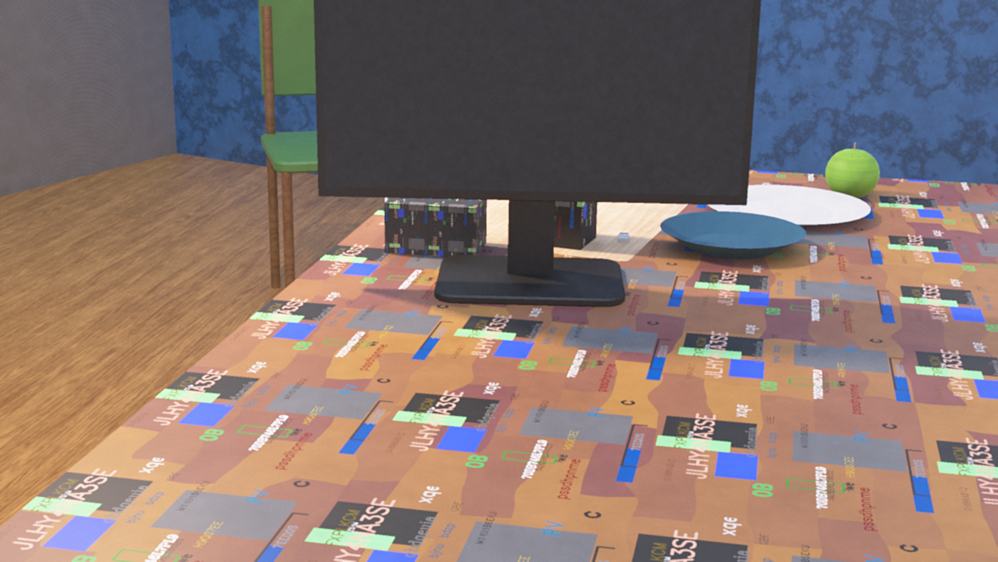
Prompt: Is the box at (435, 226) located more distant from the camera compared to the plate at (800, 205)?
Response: nope

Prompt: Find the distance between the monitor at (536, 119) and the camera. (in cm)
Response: ~160 cm

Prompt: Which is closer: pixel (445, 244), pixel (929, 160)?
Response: pixel (445, 244)

